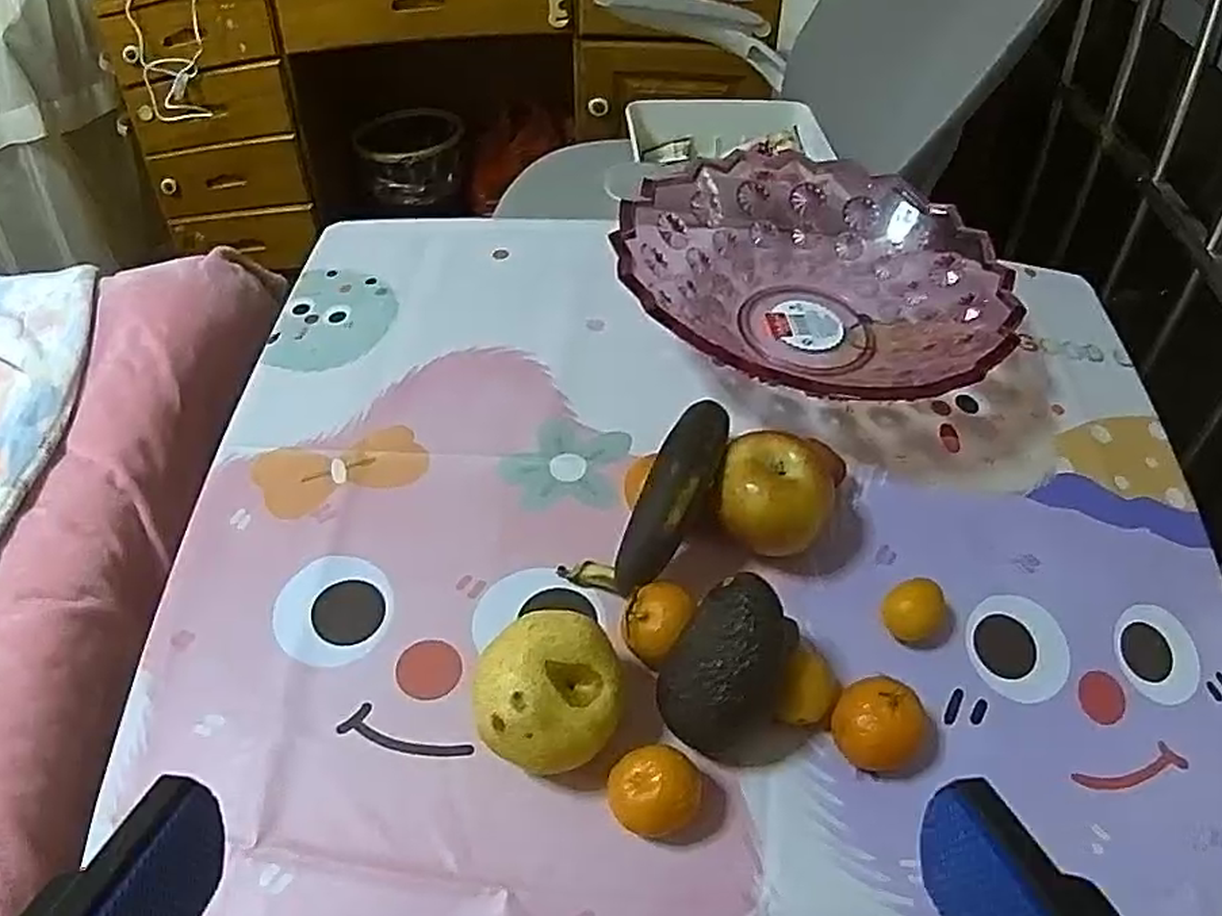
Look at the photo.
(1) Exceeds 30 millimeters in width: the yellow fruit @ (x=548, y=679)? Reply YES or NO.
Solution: YES
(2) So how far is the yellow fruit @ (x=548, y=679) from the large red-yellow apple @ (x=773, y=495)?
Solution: The yellow fruit @ (x=548, y=679) and the large red-yellow apple @ (x=773, y=495) sit about 146 millimeters from each other.
